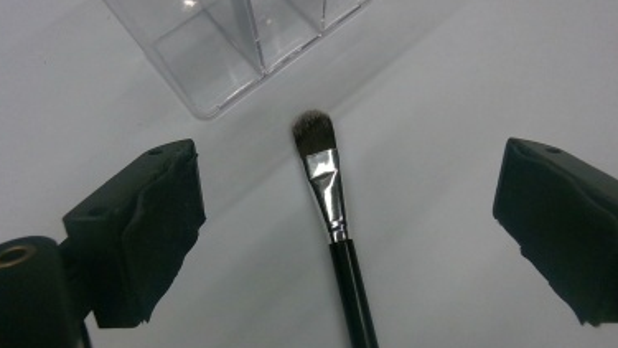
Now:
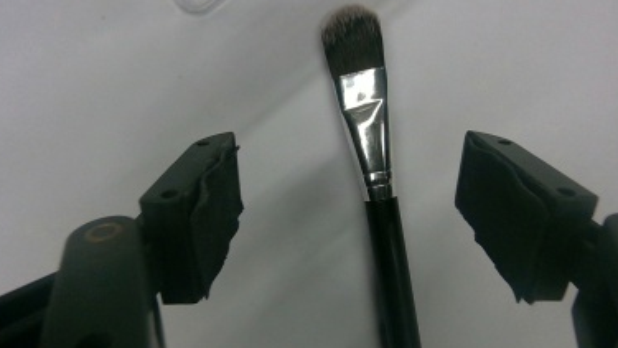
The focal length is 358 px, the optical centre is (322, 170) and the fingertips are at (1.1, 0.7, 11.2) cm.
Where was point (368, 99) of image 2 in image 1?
[326, 170]
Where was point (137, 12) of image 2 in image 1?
[163, 120]
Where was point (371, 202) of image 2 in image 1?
[333, 244]
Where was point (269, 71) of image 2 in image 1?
[255, 156]
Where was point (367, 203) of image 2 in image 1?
[331, 245]
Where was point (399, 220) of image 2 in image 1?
[356, 258]
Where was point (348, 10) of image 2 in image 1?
[310, 113]
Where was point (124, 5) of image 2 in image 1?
[154, 116]
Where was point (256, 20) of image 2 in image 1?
[247, 122]
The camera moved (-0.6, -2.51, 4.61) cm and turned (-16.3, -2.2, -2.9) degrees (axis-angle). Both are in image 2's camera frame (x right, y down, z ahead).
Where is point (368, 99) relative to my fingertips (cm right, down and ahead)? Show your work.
Match in image 1: (326, 170)
Lens distortion: small
With the camera's turn undone = (326, 170) rotated by (16.3, 2.2, 2.9) degrees = (343, 66)
Shift in y = 66 - 99 = -33 px
Pixels from centre = 66 - 170 = -104 px
Depth = (focal length * move down - pixels from centre * move ahead) / shift = (358 * (-2.51) - (-104) * 4.61) / (-33) = (-898.58 - (-479.44)) / (-33) = -419.14 / (-33) = 12.7 cm
Right of the camera = (x - centre x) * depth / focal length = (368 - 322) * 12.7 / 358 = 1.6 cm
Down from the camera = (y - centre y) * depth / focal length = (99 - 170) * 12.7 / 358 = -2.5 cm
From the fingertips = (right, down, depth) - fingertips = (1.6, -2.5, 12.7) - (1.1, 0.7, 11.2) = (0.5, -3.2, 1.5) cm
Would the fingertips close on that exact spot? no
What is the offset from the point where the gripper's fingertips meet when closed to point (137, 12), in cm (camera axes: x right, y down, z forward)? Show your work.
Match in image 1: (163, 120)
Lens distortion: small
With the camera's turn undone = (163, 120) rotated by (16.3, 2.2, 2.9) degrees = (172, 2)
Shift in x = 172 - 137 = 35 px
Pixels from centre = 172 - 322 = -150 px
Depth = (focal length * move right - pixels from centre * move ahead) / shift = (358 * (-0.6) - (-150) * 4.61) / 35 = (-214.8 - (-691.5)) / 35 = 476.7 / 35 = 13.6 cm
Right of the camera = (x - centre x) * depth / focal length = (137 - 322) * 13.6 / 358 = -7.0 cm
Down from the camera = (y - centre y) * depth / focal length = (12 - 170) * 13.6 / 358 = -6.0 cm
From the fingertips = (right, down, depth) - fingertips = (-7.0, -6.0, 13.6) - (1.1, 0.7, 11.2) = (-8.1, -6.7, 2.4) cm
Would the fingertips close on that exact spot? no
